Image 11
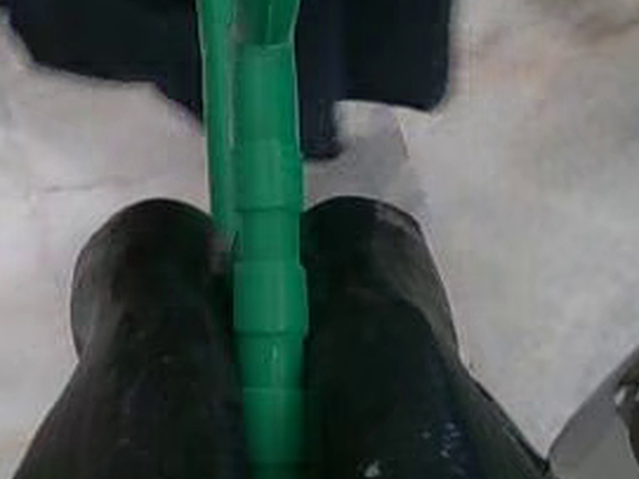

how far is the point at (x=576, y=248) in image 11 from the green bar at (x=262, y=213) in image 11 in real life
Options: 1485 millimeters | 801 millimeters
801 millimeters
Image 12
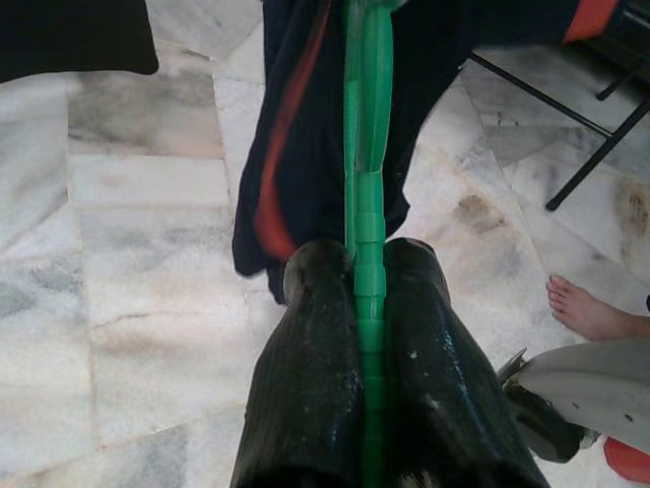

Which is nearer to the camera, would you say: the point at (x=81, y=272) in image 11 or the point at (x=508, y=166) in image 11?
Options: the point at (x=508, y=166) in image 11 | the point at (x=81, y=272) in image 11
the point at (x=81, y=272) in image 11
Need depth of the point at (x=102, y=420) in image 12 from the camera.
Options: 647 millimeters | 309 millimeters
647 millimeters
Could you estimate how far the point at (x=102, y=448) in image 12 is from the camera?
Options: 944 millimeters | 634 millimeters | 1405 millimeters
634 millimeters
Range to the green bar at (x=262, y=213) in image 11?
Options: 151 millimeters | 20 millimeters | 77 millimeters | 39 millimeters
77 millimeters
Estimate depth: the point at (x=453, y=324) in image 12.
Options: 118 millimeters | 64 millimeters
64 millimeters
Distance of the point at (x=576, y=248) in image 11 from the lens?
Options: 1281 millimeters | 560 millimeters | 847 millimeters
847 millimeters
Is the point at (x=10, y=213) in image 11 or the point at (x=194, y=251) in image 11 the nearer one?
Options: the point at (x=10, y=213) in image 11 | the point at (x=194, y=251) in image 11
the point at (x=194, y=251) in image 11
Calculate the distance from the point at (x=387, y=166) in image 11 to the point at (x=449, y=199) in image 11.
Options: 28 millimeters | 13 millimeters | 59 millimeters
59 millimeters
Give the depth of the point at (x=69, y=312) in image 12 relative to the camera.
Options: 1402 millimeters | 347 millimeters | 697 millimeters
697 millimeters
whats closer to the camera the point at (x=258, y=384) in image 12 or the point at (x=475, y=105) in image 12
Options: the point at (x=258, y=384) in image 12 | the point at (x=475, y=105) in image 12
the point at (x=258, y=384) in image 12
